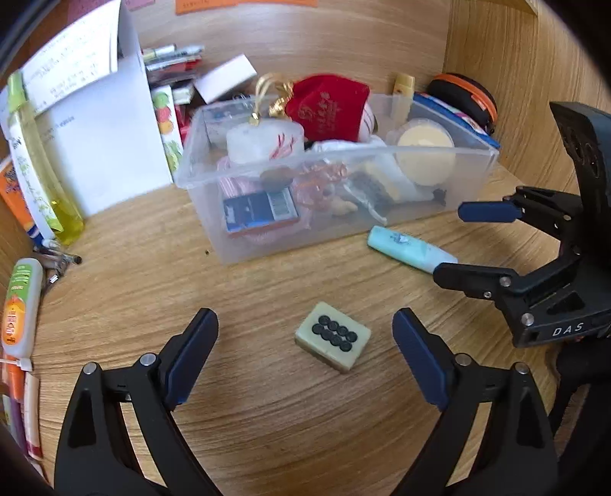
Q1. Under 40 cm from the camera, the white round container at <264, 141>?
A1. yes

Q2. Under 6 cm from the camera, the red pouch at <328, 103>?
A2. no

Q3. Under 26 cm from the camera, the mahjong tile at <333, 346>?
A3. yes

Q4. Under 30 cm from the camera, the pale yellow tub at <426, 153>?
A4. yes

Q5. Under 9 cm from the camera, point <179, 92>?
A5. no

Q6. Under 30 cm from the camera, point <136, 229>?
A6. yes

